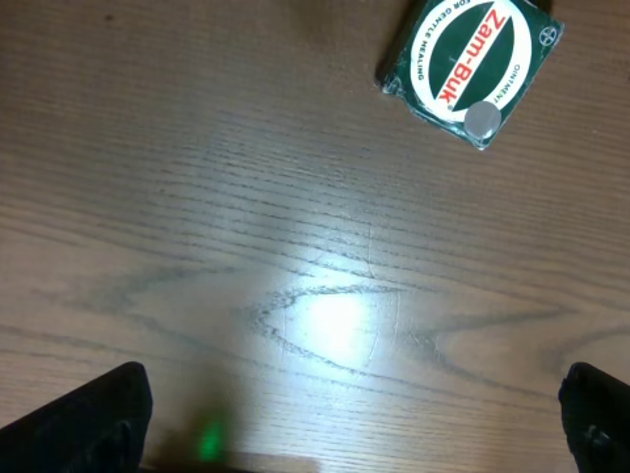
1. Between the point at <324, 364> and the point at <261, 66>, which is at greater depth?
the point at <324, 364>
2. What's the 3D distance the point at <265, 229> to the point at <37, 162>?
approx. 12.8 cm
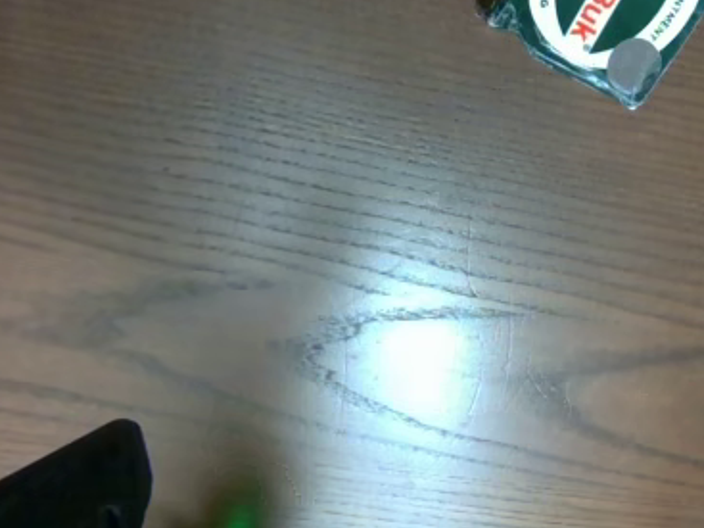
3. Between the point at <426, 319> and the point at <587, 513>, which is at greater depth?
the point at <587, 513>
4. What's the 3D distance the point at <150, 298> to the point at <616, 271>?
approx. 19.8 cm
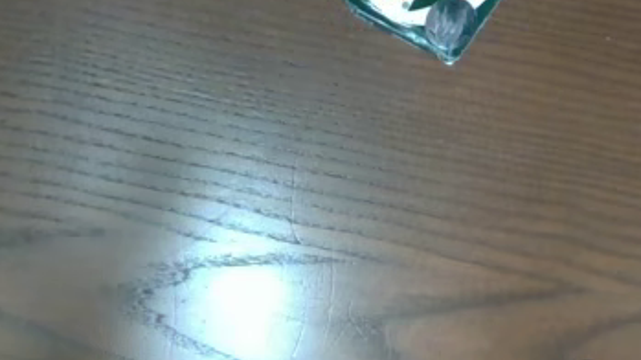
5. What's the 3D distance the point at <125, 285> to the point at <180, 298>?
approx. 2.6 cm
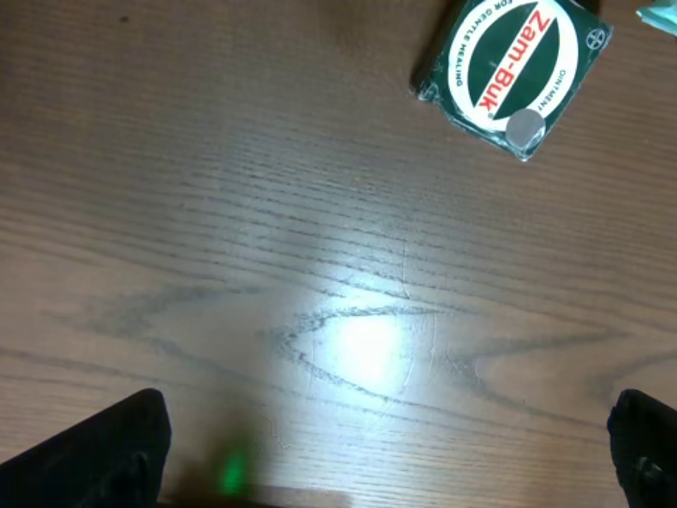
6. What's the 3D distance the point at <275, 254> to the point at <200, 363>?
approx. 9.2 cm
